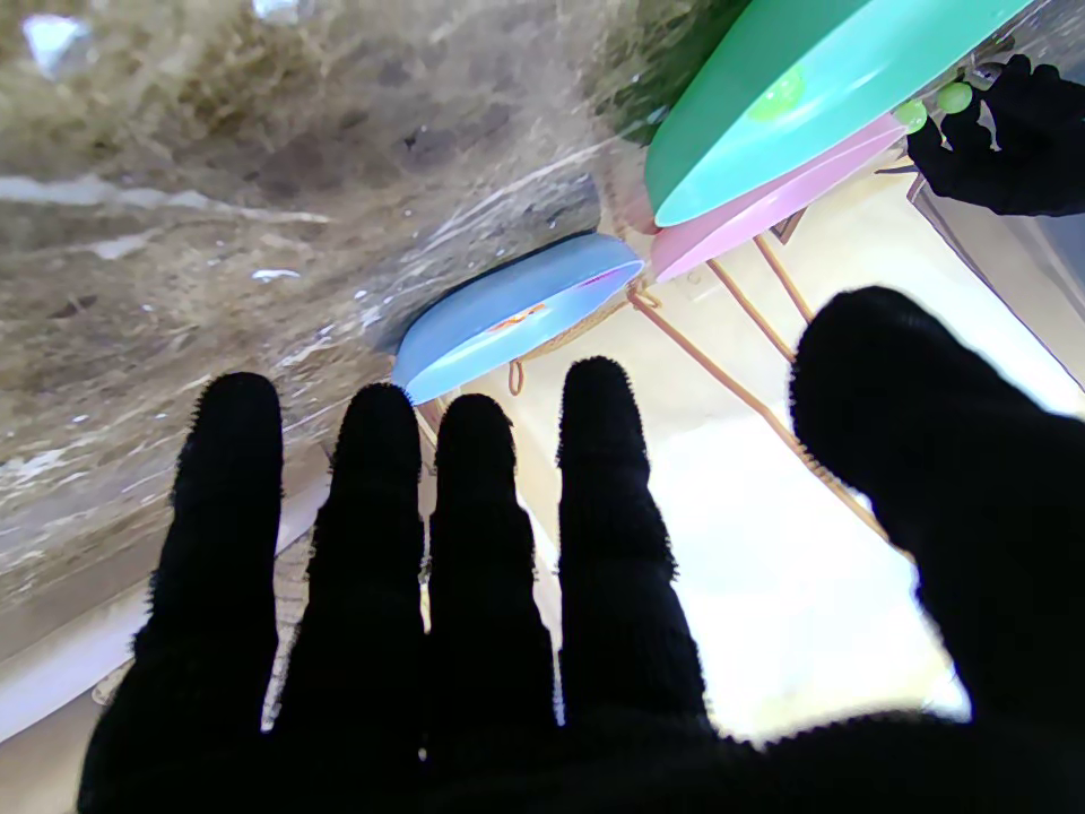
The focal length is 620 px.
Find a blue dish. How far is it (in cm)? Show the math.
Position in the image: (511, 311)
Endpoints: (391, 371), (633, 250)
Apparent span = sqrt((633 - 391)^2 + (371 - 250)^2) = 271 px
Actual span ≈ 12.0 cm
Distance from the camera = focal length * actual span / apparent span = 620 * 12.0 / 271 = 27.5 cm
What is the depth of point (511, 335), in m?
0.34
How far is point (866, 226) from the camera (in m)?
0.72
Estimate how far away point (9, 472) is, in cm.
20.2
